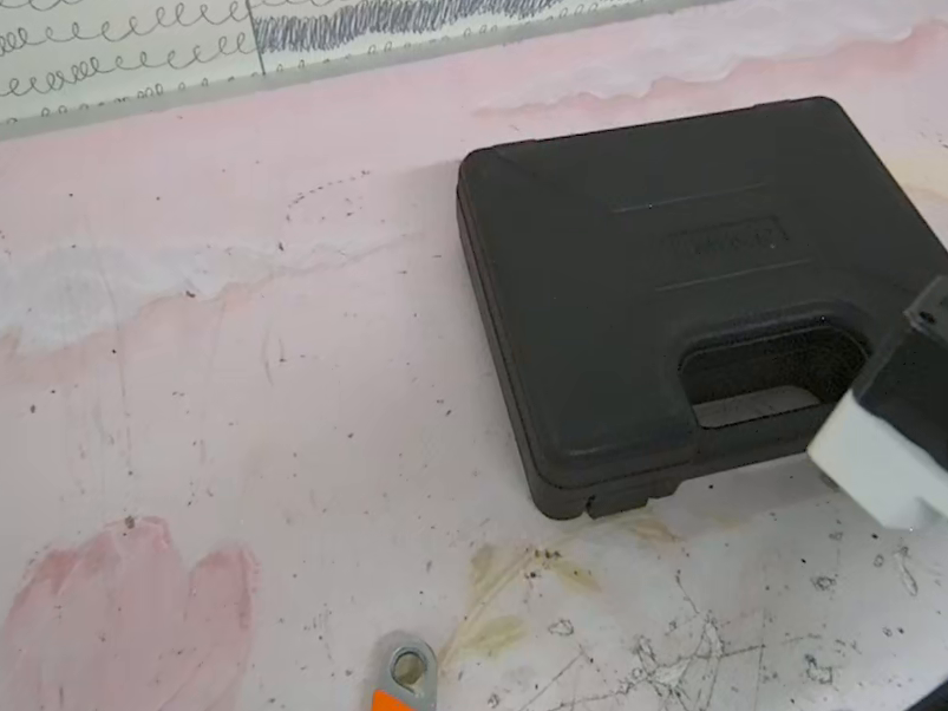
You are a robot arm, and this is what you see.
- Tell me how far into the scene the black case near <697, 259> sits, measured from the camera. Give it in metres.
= 0.388
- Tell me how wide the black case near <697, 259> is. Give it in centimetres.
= 23.3
